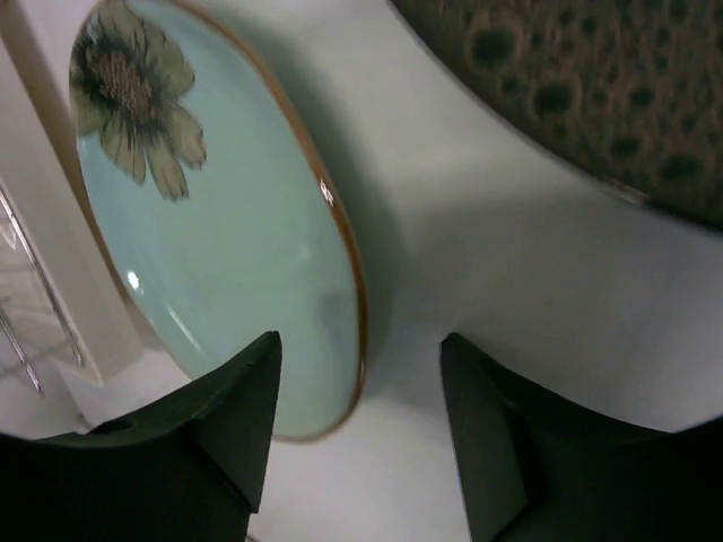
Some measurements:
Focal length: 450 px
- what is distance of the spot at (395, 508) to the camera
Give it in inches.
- about 8.2 inches
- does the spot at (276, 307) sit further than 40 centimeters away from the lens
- no
